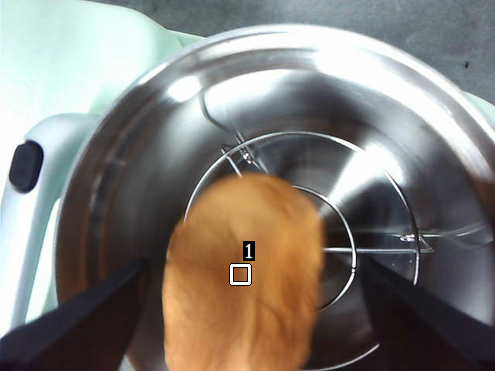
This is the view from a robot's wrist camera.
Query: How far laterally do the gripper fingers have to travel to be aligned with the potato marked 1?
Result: 0.5 centimeters to the left
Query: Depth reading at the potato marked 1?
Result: 11.0 centimeters
